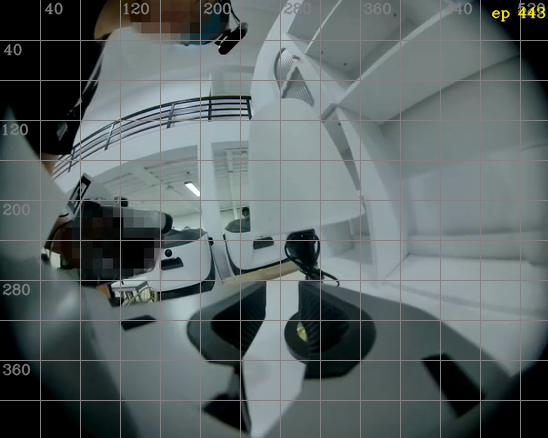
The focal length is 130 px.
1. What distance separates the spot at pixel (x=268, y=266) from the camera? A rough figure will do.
977 mm.
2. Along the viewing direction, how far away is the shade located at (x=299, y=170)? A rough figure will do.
118 mm.
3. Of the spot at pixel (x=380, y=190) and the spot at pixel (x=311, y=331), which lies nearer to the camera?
The spot at pixel (x=311, y=331).
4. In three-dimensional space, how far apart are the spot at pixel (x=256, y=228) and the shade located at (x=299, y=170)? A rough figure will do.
74 mm.
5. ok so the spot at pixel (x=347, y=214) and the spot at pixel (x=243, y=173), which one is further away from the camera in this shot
The spot at pixel (x=243, y=173).
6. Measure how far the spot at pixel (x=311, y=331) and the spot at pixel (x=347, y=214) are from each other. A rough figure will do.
106 mm.
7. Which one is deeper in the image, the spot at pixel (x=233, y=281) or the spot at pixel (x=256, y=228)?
The spot at pixel (x=233, y=281).
